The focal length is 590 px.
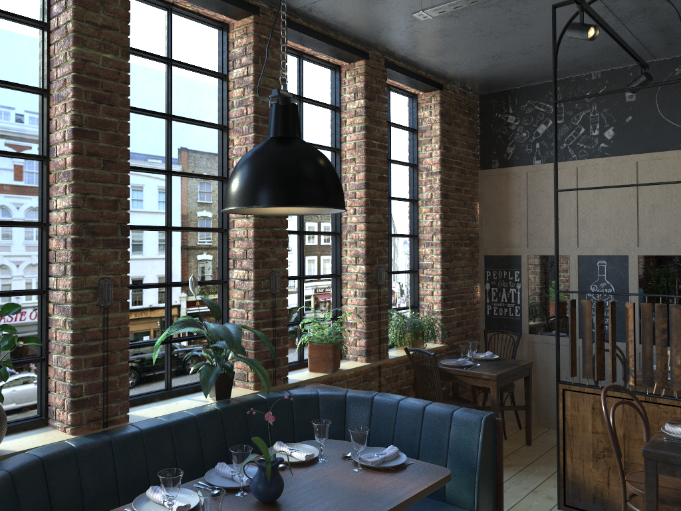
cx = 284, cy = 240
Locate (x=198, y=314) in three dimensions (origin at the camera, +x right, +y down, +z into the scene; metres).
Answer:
(-0.55, 0.47, 3.74)

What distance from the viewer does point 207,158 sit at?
3811mm

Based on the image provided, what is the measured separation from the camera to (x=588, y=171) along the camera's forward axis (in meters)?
5.37

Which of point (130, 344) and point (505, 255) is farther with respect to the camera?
point (505, 255)

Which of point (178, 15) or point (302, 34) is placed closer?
point (178, 15)

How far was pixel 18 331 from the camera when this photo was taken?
291cm

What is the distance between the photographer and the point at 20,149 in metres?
2.93

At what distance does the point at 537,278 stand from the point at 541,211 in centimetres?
65

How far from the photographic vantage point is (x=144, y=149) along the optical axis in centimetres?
346

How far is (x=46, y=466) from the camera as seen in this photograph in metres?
2.52

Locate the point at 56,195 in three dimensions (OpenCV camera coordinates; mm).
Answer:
(-1145, -226, 2932)

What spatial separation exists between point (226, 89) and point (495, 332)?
366 centimetres

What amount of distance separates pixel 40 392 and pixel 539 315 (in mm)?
4555

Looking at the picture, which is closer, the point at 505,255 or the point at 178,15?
the point at 178,15

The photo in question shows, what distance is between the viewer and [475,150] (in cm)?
603

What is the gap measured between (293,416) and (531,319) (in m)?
3.19

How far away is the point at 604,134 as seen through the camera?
17.4 ft

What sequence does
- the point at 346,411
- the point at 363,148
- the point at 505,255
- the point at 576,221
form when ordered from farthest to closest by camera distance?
the point at 505,255, the point at 576,221, the point at 363,148, the point at 346,411

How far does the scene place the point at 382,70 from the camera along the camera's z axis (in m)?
4.80

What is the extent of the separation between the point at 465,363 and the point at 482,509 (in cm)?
207

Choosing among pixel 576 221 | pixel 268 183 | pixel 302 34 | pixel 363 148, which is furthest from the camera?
pixel 576 221

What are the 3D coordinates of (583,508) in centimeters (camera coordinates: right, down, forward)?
(191, 170, 373)

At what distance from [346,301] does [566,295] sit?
2265 millimetres
